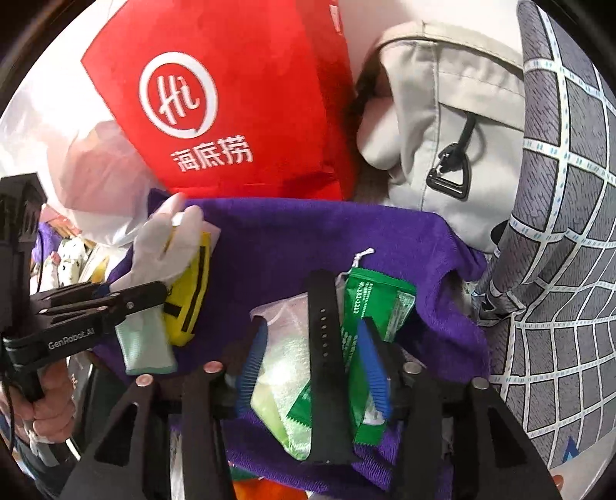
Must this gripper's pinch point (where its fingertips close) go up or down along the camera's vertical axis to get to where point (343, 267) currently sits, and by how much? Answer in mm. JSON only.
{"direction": "up", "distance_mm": 32}

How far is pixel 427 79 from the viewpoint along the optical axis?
10.4cm

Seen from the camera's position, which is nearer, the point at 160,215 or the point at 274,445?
the point at 274,445

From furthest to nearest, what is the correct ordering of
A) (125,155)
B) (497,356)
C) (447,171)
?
(125,155), (447,171), (497,356)

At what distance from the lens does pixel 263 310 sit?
156 millimetres

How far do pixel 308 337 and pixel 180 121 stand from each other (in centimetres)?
20.0

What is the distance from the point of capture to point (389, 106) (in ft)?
0.492

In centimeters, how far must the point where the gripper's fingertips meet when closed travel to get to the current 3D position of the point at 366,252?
8.4

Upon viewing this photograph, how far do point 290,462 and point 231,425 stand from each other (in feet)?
0.182

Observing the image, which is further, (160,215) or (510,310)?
(160,215)

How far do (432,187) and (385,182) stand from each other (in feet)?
0.280

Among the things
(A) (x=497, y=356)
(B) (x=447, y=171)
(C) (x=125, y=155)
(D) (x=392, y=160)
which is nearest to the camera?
(A) (x=497, y=356)

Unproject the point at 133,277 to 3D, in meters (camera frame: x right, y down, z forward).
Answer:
(-0.146, 0.012, 0.153)

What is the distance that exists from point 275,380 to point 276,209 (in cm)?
14.3

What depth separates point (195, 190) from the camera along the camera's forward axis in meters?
0.235

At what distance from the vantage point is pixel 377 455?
0.099 meters

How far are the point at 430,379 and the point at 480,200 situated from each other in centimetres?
13.4

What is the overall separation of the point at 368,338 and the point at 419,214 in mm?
115

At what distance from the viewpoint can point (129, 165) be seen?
0.749 feet

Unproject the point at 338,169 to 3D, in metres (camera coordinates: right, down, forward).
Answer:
(0.021, -0.076, 0.184)

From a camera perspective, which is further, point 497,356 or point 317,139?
point 317,139

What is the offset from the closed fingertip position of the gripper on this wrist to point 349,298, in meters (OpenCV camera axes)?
(0.024, -0.011, 0.033)

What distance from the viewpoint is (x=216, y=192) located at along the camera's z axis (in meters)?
0.228

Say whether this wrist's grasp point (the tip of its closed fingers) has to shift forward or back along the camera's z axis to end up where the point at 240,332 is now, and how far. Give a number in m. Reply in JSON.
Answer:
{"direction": "forward", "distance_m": 0.054}

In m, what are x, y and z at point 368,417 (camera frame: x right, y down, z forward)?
(0.030, 0.083, 0.104)

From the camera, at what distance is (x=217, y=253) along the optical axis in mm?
229

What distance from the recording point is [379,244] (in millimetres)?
182
